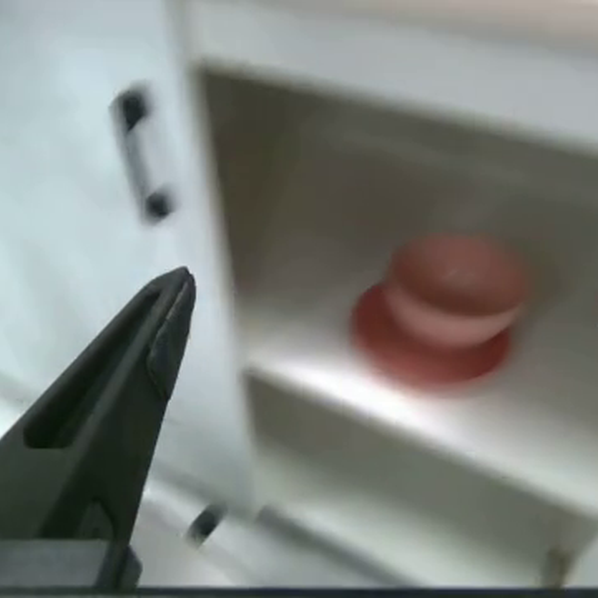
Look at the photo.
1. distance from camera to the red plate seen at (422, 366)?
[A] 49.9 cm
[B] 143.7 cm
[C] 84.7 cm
A
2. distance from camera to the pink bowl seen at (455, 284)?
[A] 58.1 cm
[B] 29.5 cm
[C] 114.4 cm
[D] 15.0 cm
A
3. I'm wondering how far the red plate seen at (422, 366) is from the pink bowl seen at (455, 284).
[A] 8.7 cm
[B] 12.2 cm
B
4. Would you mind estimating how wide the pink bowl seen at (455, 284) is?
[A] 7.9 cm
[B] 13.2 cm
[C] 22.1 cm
B
